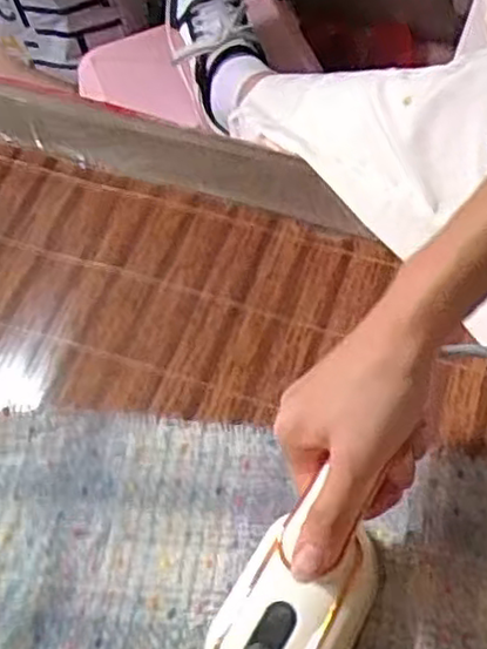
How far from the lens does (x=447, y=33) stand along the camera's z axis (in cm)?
111.2

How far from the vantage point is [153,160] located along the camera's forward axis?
0.621m

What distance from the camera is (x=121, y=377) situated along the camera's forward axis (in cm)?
55.1

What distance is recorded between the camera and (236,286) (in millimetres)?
572

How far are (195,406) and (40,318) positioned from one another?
0.431ft

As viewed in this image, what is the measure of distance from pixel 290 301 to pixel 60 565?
0.712ft

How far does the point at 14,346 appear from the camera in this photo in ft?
1.860

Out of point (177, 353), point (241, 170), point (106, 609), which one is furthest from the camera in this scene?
point (241, 170)

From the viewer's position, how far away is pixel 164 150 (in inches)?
24.52

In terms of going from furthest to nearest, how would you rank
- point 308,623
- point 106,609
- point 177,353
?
point 177,353
point 106,609
point 308,623

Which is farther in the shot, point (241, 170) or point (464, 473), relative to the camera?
point (241, 170)

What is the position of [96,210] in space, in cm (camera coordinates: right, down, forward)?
(-10.7, -8.5, 61.1)

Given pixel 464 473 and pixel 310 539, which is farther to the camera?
pixel 464 473

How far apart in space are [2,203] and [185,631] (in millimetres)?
335

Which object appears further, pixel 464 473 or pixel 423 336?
pixel 464 473

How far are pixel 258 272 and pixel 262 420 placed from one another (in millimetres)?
107

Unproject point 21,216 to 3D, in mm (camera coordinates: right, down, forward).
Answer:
(-162, -81, 618)

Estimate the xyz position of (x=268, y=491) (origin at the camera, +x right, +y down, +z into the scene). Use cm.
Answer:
(1.6, 10.1, 50.4)

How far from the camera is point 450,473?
0.491 meters

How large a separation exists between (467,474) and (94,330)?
0.266m

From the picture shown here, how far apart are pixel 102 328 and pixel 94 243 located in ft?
0.232

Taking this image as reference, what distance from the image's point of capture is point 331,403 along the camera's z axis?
40.2 centimetres

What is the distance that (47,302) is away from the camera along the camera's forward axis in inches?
23.00
